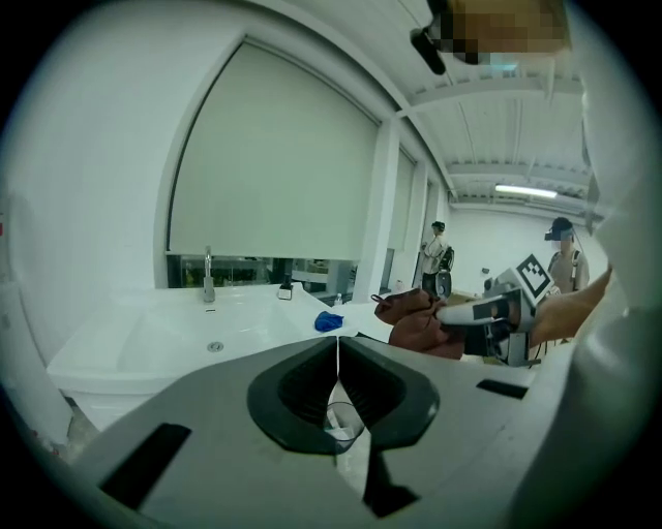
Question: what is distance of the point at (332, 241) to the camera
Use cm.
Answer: 128.3 cm

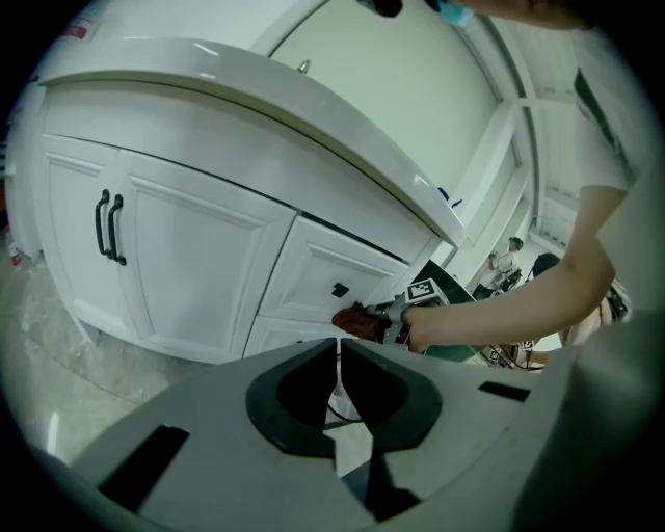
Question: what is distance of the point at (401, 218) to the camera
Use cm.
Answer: 27.9 cm

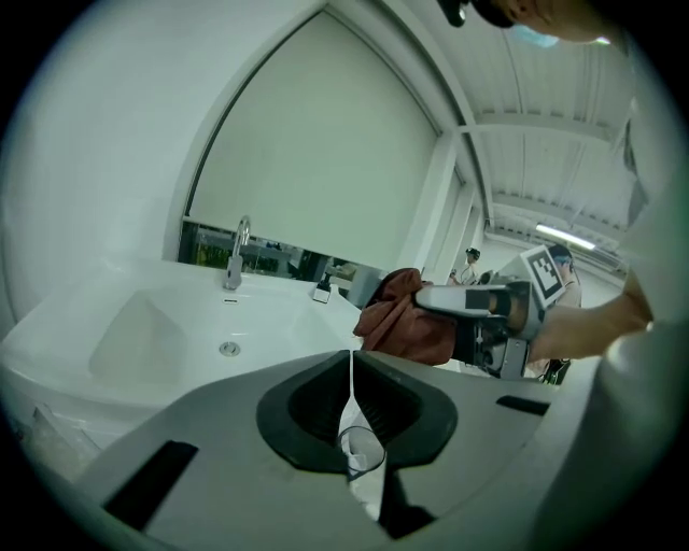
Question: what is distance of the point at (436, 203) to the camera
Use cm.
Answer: 130.6 cm

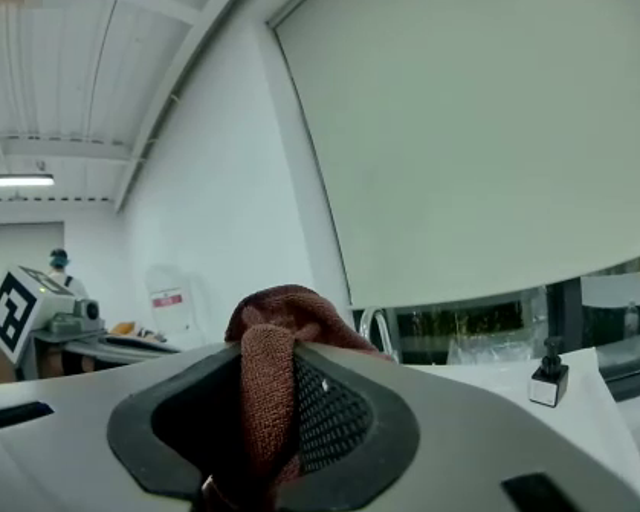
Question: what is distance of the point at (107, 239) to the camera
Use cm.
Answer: 265.0 cm

